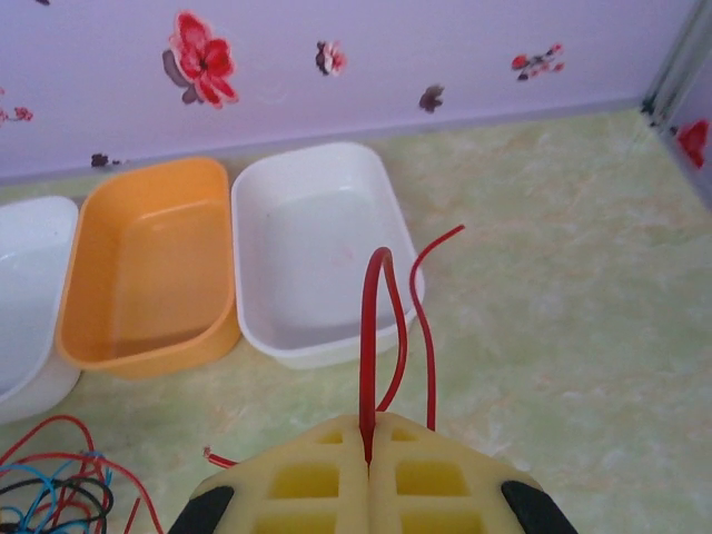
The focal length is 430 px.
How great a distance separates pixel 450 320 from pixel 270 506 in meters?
0.377

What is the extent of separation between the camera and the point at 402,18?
1.629ft

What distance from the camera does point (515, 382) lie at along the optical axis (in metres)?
0.382

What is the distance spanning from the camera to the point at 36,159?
0.621 meters

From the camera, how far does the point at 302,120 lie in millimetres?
600

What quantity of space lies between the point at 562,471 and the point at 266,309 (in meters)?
0.297

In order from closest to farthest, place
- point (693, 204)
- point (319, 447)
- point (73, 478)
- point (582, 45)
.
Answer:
point (319, 447), point (73, 478), point (693, 204), point (582, 45)

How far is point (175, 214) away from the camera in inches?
20.93

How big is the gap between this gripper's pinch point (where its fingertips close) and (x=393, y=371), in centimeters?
31.3

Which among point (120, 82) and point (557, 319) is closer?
point (557, 319)

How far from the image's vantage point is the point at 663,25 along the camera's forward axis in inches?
20.48

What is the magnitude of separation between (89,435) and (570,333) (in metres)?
0.454

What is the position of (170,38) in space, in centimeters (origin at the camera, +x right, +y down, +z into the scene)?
(-21.9, -26.7, 49.9)

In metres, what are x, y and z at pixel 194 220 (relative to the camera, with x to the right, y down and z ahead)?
(-0.200, -0.057, 0.525)

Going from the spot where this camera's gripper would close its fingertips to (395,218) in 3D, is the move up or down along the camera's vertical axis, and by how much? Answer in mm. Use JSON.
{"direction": "up", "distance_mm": 84}

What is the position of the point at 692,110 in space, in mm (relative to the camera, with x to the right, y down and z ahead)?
(431, -203, 554)

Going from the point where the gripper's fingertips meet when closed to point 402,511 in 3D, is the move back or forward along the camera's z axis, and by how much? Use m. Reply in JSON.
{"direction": "back", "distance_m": 0.035}

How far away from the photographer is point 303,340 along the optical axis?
421mm

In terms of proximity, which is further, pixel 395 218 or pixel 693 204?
pixel 693 204

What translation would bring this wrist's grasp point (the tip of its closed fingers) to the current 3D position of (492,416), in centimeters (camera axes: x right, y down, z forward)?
(11.2, 9.0, 27.5)

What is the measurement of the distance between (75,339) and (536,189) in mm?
505

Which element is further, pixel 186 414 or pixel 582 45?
pixel 582 45

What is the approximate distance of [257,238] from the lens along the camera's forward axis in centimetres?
48.5

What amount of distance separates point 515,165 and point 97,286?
494 millimetres

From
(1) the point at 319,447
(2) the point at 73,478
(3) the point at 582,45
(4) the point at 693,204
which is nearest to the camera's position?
(1) the point at 319,447

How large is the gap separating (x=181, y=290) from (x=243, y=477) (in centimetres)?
44.0

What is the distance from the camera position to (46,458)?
1.263 feet
